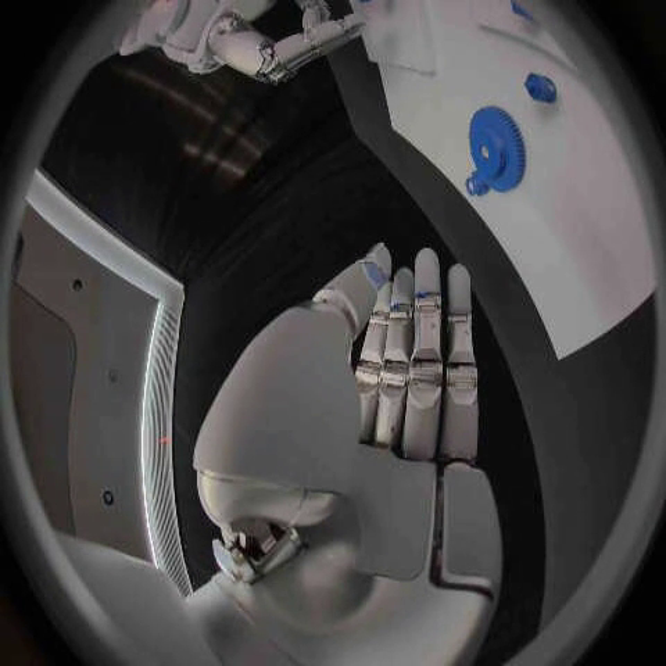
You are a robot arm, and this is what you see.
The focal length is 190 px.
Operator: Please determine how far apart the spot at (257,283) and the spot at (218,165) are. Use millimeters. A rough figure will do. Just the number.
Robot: 693
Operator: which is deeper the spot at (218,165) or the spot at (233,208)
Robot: spot at (233,208)
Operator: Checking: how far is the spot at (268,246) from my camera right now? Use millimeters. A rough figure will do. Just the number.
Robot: 1048
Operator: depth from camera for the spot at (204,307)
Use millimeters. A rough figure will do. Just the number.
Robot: 1192
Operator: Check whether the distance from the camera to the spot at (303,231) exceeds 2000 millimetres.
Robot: No
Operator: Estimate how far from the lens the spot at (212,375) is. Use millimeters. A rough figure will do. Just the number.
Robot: 1033
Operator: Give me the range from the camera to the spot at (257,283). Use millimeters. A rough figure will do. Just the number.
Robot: 1020
